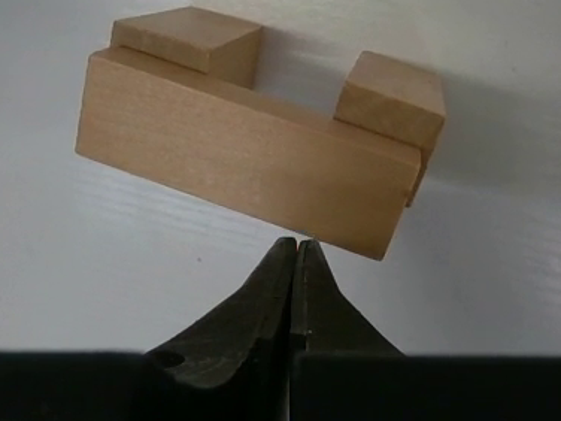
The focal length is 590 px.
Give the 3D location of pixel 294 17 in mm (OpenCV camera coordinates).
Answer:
(4, -58, 174)

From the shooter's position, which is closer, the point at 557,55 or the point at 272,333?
the point at 272,333

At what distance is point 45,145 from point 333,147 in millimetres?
128

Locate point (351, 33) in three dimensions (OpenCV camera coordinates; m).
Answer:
(0.021, -0.053, 0.172)

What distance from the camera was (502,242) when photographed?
18.7cm

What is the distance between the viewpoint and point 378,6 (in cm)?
16.7

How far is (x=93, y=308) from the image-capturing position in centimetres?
23.4

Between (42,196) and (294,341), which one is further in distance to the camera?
(42,196)

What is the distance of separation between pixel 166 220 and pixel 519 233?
4.75 inches

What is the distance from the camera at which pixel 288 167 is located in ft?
0.419

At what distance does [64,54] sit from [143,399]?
18.3cm

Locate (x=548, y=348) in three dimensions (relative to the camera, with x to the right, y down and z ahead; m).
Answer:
(0.093, 0.048, 0.198)

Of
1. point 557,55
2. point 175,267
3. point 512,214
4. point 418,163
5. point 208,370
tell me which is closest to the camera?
point 208,370

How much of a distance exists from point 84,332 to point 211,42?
5.79 inches

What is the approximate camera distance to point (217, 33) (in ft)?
0.491

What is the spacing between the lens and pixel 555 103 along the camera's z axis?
167 mm

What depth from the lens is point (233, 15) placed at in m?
0.178

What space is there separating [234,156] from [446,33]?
8.0 centimetres

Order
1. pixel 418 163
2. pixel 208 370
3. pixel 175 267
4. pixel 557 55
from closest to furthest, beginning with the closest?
pixel 208 370, pixel 418 163, pixel 557 55, pixel 175 267

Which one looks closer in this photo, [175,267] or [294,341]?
[294,341]

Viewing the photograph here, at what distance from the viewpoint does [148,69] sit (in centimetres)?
12.8

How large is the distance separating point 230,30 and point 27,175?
0.104m

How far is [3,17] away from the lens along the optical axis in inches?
7.67
